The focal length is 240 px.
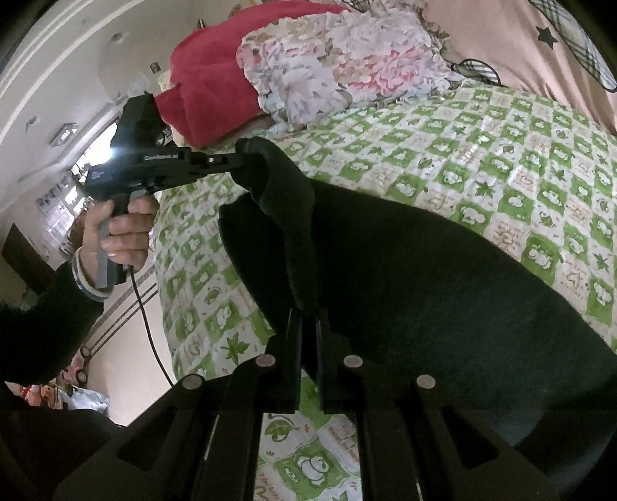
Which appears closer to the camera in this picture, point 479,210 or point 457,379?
point 457,379

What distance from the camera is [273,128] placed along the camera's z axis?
46.8 cm

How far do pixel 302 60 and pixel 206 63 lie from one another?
0.22 metres

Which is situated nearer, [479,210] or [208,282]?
[479,210]

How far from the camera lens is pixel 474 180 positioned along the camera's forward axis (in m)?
0.20

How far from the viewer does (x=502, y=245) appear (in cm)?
14.9

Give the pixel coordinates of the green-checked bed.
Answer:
[501,153]

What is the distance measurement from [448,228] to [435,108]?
0.29 m

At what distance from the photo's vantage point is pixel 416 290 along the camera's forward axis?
13.7cm

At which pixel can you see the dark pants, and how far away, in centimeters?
(405,269), 14.7 centimeters

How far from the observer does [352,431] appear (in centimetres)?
11.8

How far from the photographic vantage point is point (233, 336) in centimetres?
20.0

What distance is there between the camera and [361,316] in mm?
148

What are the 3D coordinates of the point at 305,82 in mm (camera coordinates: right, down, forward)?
(0, -335, 376)

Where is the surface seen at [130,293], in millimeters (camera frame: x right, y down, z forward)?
(-1824, 414, 1942)

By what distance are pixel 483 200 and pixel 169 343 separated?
38.4 cm

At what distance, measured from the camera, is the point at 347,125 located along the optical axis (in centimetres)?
37.7

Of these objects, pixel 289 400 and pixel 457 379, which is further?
pixel 457 379

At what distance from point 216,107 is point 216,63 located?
0.12m
